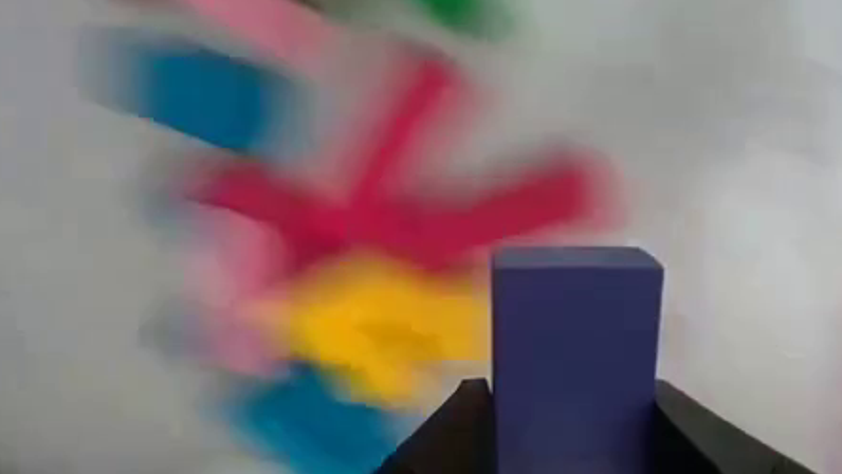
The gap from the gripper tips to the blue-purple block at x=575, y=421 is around 0.017 m.
